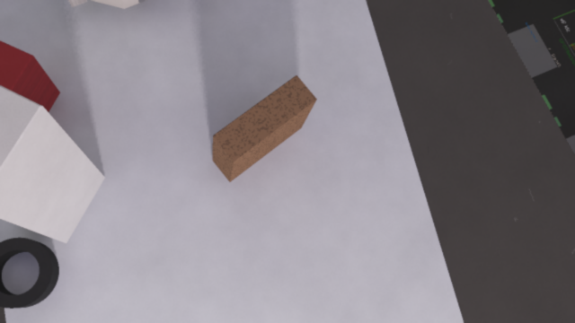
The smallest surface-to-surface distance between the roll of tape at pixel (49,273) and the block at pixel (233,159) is 5.5 in.
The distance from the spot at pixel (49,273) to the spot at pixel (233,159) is 6.2 in.
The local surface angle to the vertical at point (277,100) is 90°.
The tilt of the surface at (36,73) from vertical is 0°.
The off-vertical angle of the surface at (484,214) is 90°.
